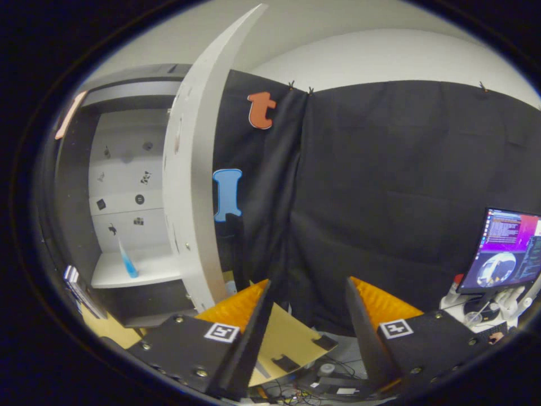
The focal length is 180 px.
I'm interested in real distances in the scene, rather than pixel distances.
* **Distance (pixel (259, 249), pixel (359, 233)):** 72 cm
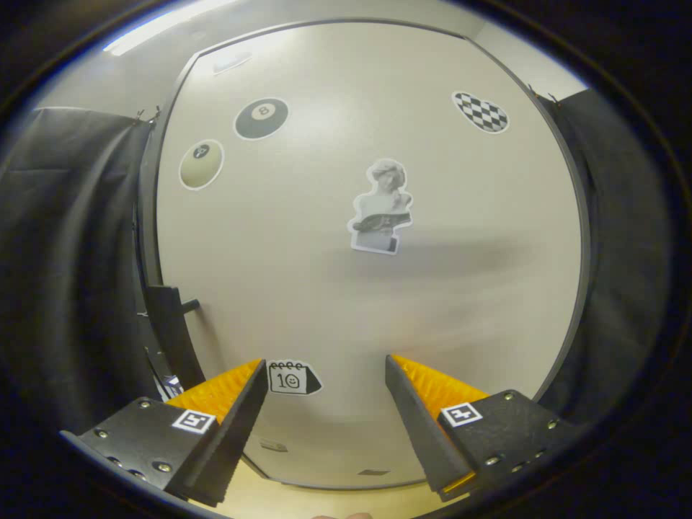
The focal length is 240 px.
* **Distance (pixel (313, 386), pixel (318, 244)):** 11 cm
